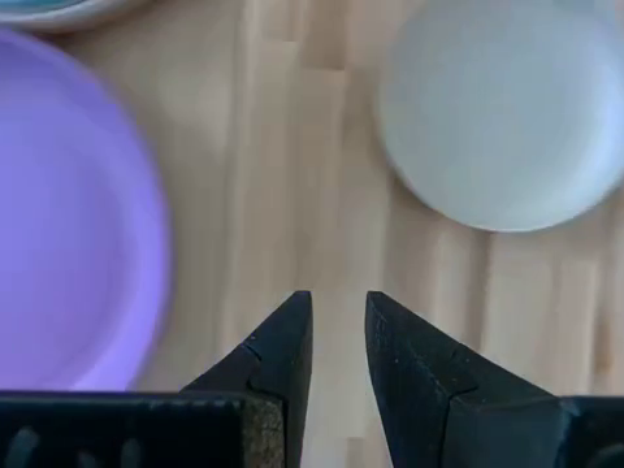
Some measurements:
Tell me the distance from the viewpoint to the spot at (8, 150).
19.7 cm or so.

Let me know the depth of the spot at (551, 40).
Somewhere near 33.6 cm.

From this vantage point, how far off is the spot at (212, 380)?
Its depth is about 6.2 cm.

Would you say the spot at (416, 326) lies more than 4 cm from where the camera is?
Yes.

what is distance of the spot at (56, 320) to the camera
Approximately 19.6 cm.

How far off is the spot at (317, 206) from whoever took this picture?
34.4 cm.

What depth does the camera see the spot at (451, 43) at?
About 34.0 cm from the camera.

